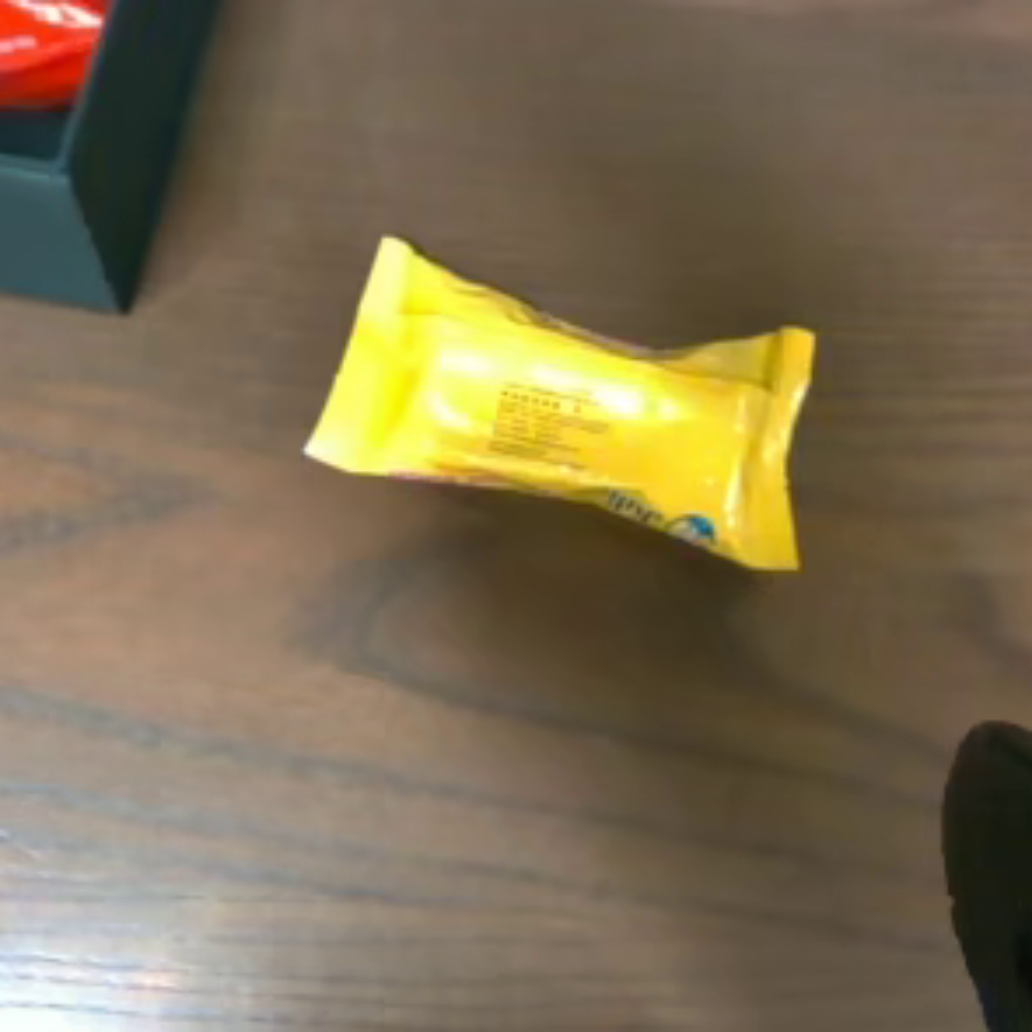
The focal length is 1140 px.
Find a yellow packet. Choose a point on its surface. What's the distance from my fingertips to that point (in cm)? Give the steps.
Where the fingertips would meet: pixel (372, 818), depth: about 9.5 cm
Yellow packet: pixel (491, 400), depth: about 29.8 cm
Ahead = object depth - fingertip depth = 29.8 - 9.5 = 20.3 cm
Right of the fingertips: about 3.1 cm
Down from the fingertips: about -3.5 cm
Total distance = sqrt(ahead^2 + right^2 + down^2) = sqrt(20.3^2 + 3.1^2 + (-3.5)^2) = 20.8 cm
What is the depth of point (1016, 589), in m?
0.31
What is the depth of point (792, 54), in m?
0.36
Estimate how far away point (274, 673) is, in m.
0.29
